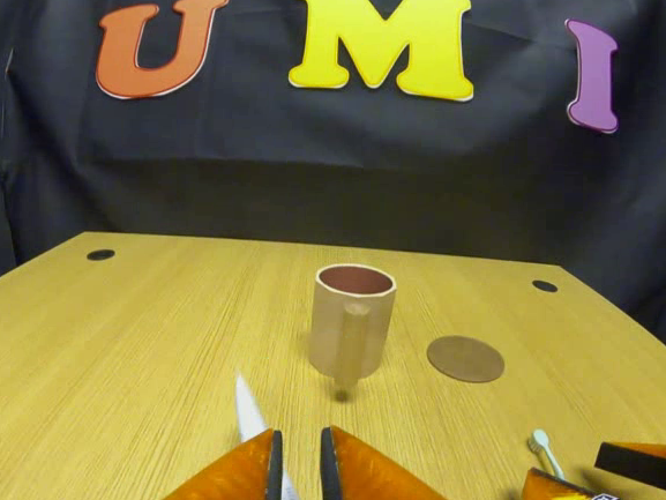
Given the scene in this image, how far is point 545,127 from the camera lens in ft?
2.02

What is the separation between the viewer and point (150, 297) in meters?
0.42

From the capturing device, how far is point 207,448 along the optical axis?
21.3 cm

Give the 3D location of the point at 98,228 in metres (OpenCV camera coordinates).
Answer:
(-0.505, -0.067, 0.686)

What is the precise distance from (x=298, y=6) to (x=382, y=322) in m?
0.67

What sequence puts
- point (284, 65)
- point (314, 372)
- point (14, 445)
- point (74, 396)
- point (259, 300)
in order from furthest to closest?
1. point (284, 65)
2. point (259, 300)
3. point (314, 372)
4. point (74, 396)
5. point (14, 445)

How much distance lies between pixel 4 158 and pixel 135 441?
0.78 meters

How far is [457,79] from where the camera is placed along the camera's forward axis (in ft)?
1.96

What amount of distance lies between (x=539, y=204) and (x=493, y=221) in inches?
4.43

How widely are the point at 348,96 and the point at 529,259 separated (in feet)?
1.69

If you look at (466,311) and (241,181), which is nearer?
(466,311)

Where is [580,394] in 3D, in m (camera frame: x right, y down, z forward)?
(0.265, 0.161, 0.296)

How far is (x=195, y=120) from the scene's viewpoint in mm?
628

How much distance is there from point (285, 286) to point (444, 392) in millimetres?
270

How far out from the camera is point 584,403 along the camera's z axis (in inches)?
11.08

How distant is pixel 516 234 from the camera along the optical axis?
0.69 metres

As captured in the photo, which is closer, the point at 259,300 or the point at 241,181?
the point at 259,300

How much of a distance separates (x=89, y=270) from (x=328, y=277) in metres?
0.39

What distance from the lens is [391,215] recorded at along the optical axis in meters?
0.69

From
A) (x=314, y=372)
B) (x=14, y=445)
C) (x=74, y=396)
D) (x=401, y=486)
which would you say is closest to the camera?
(x=401, y=486)

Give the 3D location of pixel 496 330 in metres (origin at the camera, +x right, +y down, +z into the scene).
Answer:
(0.207, 0.109, 0.419)

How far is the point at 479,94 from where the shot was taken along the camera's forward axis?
607 mm

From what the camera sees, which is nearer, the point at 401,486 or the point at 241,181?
the point at 401,486
